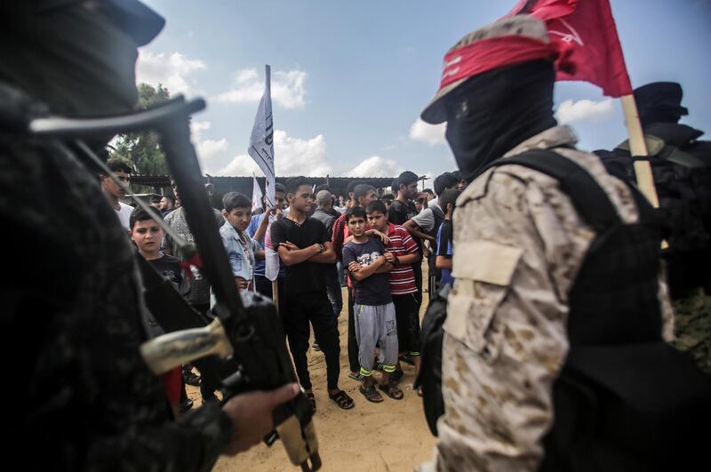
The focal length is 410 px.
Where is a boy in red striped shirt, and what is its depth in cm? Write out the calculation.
Position in the image: (401, 280)
Edge pixels: (379, 200), (419, 394)
Size in pixels = sqrt((419 - 379)**2 + (394 - 200)**2) = 198 px
Actual size ~ 150.7 cm
Distance = focal length * actual size / size in pixels = 410 * 150.7 / 198 = 312.1 cm
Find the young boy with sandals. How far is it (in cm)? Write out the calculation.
Position in the image: (371, 307)
Edge pixels: (357, 207), (382, 399)
Size in pixels = sqrt((382 - 357)**2 + (399 - 207)**2) = 194 px
Actual size ~ 137.4 cm
Distance = focal length * actual size / size in pixels = 410 * 137.4 / 194 = 290.4 cm
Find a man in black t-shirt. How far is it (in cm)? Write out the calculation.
Position in the image: (308, 287)
Edge pixels: (292, 179), (314, 410)
Size in pixels = sqrt((314 - 292)**2 + (410 - 179)**2) = 232 px
Actual size ~ 161.2 cm
Distance = focal length * actual size / size in pixels = 410 * 161.2 / 232 = 284.9 cm
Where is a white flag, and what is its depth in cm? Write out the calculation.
Position in the image: (265, 140)
Edge pixels: (267, 67), (267, 205)
Size in pixels = 205 - 67 = 138 px
Actual size ~ 116.5 cm
Distance = focal length * actual size / size in pixels = 410 * 116.5 / 138 = 346.1 cm
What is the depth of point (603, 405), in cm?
108.4
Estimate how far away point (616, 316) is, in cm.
110.0
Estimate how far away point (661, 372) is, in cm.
108.1
